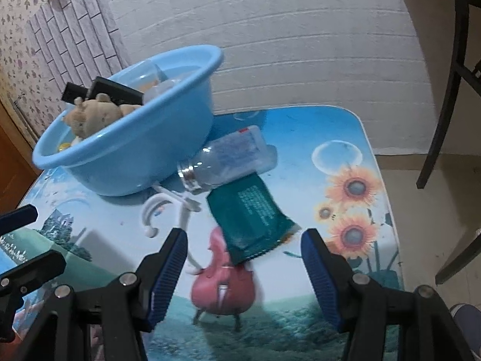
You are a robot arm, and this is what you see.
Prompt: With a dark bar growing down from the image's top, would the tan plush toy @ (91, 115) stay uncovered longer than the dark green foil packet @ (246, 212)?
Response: no

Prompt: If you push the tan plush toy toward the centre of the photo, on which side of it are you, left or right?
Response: left

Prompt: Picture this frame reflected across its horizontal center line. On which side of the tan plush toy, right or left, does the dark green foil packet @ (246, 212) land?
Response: right

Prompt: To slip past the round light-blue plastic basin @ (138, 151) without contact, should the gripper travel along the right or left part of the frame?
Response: right

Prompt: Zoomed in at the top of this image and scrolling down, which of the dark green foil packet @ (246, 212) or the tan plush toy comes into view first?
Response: the tan plush toy

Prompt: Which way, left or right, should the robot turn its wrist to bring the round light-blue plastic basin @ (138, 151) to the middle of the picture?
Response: left

